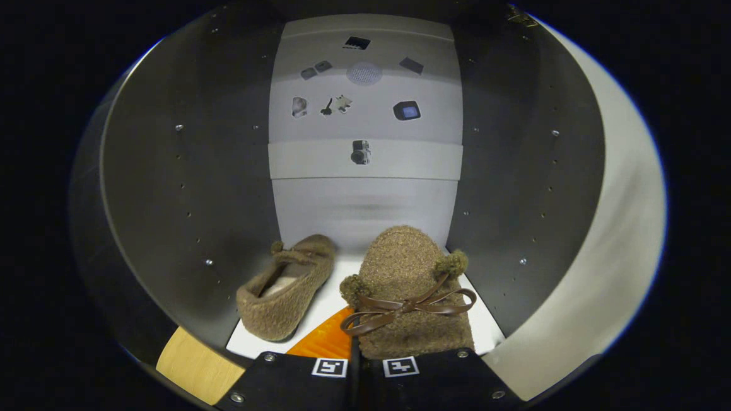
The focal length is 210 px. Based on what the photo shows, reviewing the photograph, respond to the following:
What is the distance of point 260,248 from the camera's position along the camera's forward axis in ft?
0.98

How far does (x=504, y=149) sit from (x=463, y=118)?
134 millimetres

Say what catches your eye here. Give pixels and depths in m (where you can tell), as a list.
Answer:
- door [610,254]
- pale back panel [364,147]: 0.332 m
- brown bow [404,309]
- white cabinet floor [251,343]: 0.164 m
- open shoe cabinet [162,191]

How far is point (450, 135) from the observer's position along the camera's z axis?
1.057 feet

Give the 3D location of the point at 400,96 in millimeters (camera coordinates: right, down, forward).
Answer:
(60, -214, 301)

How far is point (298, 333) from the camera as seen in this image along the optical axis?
0.19 meters

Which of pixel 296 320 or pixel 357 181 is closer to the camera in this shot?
pixel 296 320

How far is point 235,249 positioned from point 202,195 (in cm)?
9.9

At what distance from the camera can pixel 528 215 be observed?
0.567 feet

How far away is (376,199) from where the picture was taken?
36.4cm

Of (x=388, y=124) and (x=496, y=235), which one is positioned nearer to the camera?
(x=496, y=235)

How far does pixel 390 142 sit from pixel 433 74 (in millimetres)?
176

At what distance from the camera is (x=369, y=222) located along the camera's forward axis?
14.97 inches

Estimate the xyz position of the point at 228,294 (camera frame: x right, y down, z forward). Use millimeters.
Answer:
(-172, 123, 192)

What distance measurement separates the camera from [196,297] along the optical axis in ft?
0.45

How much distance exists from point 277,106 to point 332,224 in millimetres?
270

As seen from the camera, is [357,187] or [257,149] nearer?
[257,149]

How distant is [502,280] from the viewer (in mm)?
206
